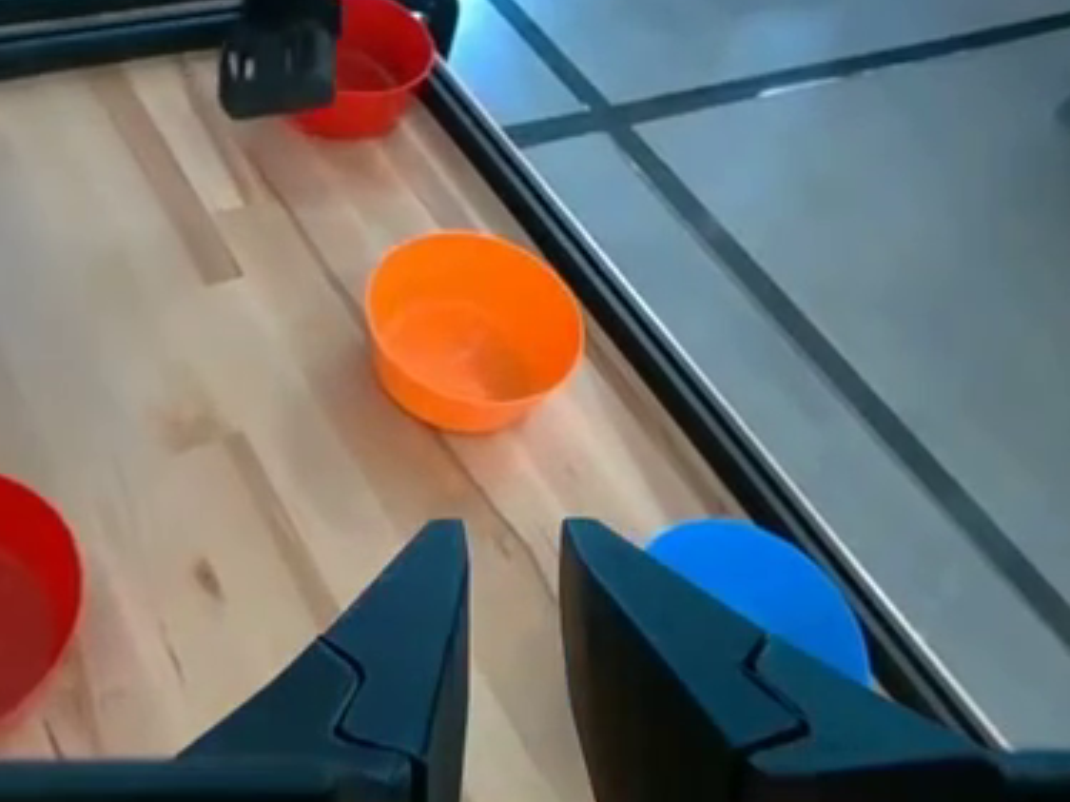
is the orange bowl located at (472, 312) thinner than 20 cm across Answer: Yes
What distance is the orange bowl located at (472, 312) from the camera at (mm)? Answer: ~546 mm
